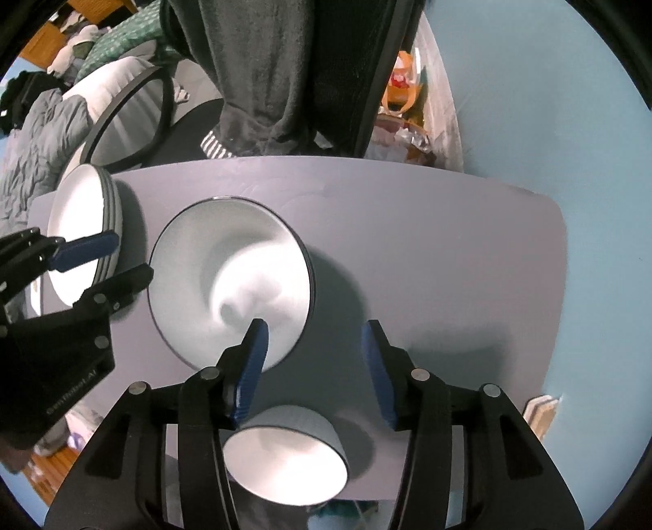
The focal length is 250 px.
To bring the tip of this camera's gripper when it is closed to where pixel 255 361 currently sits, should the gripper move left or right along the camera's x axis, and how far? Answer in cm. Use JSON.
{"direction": "left", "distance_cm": 2.3}

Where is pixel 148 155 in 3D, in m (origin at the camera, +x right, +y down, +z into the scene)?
(-0.404, -0.266, 0.470)

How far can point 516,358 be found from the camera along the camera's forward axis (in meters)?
0.20

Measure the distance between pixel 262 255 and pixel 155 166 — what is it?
0.583ft

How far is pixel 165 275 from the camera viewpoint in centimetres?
16.8

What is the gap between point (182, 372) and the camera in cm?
23.2

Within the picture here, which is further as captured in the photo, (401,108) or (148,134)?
(148,134)

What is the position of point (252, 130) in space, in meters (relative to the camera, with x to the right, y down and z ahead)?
(-0.116, -0.248, 0.404)

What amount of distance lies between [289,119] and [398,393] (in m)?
0.38

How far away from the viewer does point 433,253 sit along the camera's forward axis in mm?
204

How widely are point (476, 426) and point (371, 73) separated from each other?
0.22 m

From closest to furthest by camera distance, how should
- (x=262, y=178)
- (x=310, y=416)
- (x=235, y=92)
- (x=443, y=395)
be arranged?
(x=443, y=395) → (x=310, y=416) → (x=262, y=178) → (x=235, y=92)

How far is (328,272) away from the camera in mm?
214

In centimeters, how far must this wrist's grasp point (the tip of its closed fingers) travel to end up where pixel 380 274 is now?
10.1

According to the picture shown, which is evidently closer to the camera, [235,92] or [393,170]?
[393,170]

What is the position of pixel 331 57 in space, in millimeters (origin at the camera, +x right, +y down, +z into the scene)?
(17, -215, 194)

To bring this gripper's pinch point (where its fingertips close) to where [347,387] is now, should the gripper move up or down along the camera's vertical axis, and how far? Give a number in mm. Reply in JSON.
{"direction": "down", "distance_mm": 78}

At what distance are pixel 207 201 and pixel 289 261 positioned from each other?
0.08 meters

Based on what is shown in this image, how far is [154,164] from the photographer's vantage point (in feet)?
1.53

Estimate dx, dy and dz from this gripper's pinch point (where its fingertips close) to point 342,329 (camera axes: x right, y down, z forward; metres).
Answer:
(0.023, 0.020, 0.084)

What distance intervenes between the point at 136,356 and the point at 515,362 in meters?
0.45

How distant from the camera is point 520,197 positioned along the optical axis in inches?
7.52

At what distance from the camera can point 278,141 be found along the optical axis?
1.262 ft

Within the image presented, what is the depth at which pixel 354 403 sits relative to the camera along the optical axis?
0.21 meters

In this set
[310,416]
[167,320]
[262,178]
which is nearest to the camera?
[167,320]

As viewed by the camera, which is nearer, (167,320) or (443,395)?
(443,395)

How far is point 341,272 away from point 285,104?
26.2 cm
